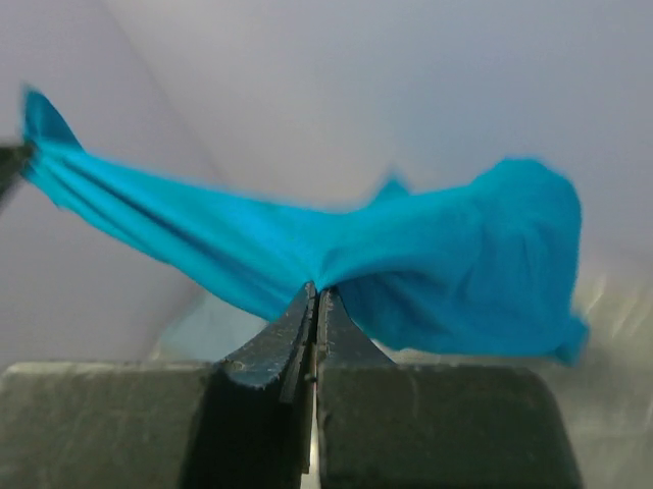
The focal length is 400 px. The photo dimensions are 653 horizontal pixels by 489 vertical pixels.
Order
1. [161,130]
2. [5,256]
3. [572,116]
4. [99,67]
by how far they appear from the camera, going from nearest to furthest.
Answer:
[572,116] < [5,256] < [99,67] < [161,130]

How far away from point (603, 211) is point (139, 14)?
828mm

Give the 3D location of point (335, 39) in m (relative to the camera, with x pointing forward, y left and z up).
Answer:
(0.553, -0.001, 0.282)

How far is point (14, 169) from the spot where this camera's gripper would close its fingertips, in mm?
336

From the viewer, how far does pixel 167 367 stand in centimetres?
3.4

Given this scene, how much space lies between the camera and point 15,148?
33.6 cm

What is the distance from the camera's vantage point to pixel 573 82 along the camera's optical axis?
44.7 cm

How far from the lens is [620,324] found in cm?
55.8

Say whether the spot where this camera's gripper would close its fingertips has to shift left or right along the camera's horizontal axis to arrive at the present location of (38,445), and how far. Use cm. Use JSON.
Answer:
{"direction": "left", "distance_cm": 1.7}

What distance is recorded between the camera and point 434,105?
558 millimetres

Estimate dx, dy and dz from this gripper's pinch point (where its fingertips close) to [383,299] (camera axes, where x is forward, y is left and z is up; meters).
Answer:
(0.020, -0.026, -0.005)

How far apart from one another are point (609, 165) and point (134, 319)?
911 mm

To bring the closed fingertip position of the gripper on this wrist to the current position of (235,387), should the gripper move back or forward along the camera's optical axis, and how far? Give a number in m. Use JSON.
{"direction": "back", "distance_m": 0.108}

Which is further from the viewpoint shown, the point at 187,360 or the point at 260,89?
the point at 187,360

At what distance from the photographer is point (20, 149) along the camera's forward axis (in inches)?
13.19

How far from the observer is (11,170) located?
1.105ft

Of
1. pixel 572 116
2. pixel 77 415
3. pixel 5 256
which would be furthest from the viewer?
pixel 5 256

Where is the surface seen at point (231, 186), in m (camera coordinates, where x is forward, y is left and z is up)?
(1.031, 0.266, 0.143)

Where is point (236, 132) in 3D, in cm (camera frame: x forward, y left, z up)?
(84.1, 20.7, 23.0)

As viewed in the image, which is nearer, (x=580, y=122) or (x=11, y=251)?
(x=580, y=122)

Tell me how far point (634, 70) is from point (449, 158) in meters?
0.249

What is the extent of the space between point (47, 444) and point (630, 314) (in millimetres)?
696

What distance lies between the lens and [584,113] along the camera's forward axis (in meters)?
0.467

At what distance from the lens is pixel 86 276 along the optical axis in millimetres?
785

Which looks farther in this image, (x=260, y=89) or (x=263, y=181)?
(x=263, y=181)

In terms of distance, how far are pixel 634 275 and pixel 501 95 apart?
35.1 cm

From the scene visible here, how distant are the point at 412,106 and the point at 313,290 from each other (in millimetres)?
504
